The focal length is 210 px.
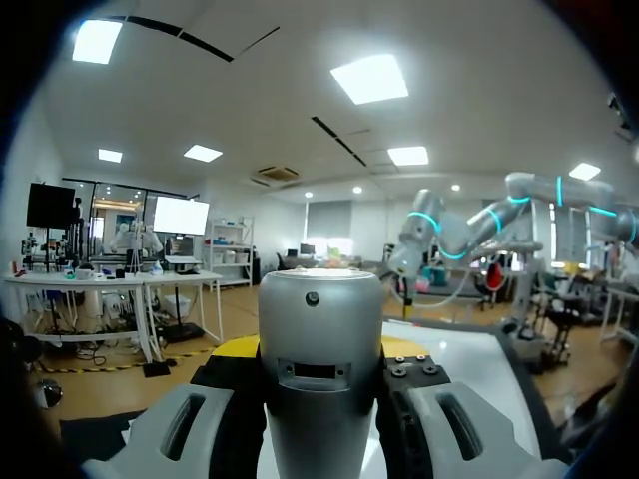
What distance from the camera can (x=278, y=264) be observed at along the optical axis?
19.875 ft

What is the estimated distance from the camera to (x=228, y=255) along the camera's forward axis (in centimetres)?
439.4

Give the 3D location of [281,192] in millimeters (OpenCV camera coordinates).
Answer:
(-1139, -1437, 5366)

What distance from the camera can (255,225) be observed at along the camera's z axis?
17.897ft

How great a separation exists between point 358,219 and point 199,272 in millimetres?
4476

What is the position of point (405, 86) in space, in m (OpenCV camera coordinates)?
(0.771, -1.520, 1.465)

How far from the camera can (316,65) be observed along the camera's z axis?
1389 mm

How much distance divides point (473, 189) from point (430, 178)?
4.082ft

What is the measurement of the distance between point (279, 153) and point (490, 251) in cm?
333.7

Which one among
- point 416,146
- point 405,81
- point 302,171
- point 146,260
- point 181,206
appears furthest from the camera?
point 302,171

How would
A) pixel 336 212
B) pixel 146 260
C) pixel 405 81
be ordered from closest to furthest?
pixel 405 81 < pixel 146 260 < pixel 336 212

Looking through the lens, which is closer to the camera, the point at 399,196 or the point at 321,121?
the point at 321,121

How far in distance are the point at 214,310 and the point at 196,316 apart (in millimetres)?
378

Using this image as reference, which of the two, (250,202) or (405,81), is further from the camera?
(250,202)

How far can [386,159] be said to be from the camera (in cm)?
335.6

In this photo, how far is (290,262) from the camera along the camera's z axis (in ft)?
19.682

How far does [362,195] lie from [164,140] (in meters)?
4.647

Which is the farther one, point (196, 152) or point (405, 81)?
point (196, 152)

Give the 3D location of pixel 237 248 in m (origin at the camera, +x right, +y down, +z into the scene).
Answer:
(-2.150, 0.057, 4.917)

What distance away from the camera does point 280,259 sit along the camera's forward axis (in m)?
5.717

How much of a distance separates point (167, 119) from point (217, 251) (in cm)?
318.7

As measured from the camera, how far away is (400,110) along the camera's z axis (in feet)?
6.420

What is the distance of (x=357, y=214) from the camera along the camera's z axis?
564.1cm
